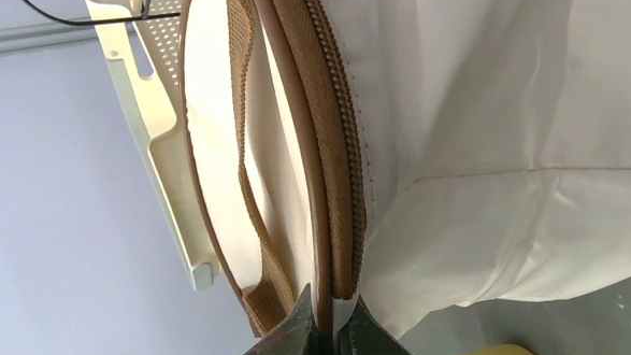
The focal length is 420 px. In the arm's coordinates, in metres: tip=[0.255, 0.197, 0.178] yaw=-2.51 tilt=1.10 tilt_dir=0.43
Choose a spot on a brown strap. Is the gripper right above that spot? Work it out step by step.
Brown strap: pixel (269, 302)
Where the gripper would land: (626, 176)
Offset right in the picture ≈ -0.046 m
Offset up in the picture ≈ -0.047 m
Picture right, in the arm's axes = (cos(yaw), sin(yaw)) = (cos(-2.51), sin(-2.51)) = (-0.807, -0.590)
Picture up, in the arm's axes = (-sin(yaw), cos(yaw)) = (0.590, -0.807)
Move = offset right * picture right + offset up * picture up = -0.046 * (-0.807, -0.590) + (-0.047) * (0.590, -0.807) = (0.009, 0.065) m
Goal = tip + move = (0.255, 0.197) + (0.009, 0.065) = (0.264, 0.262) m
Length of the move = sqrt(0.009^2 + 0.065^2) = 0.066 m
Lined up (within 0.02 m)? 0.066 >= 0.02, so no
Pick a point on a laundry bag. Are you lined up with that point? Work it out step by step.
Laundry bag: pixel (416, 141)
Where the gripper would land: (626, 176)
Offset right in the picture ≈ 0.003 m
Offset up in the picture ≈ 0.053 m
Picture right, in the arm's axes = (cos(yaw), sin(yaw)) = (cos(-2.51), sin(-2.51)) = (-0.807, -0.590)
Picture up, in the arm's axes = (-sin(yaw), cos(yaw)) = (0.590, -0.807)
Move = offset right * picture right + offset up * picture up = 0.003 * (-0.807, -0.590) + 0.053 * (0.590, -0.807) = (0.029, -0.045) m
Goal = tip + move = (0.255, 0.197) + (0.029, -0.045) = (0.284, 0.152) m
Length of the move = sqrt(0.029^2 + (-0.045)^2) = 0.054 m
Lined up (within 0.02 m)? 0.054 >= 0.02, so no
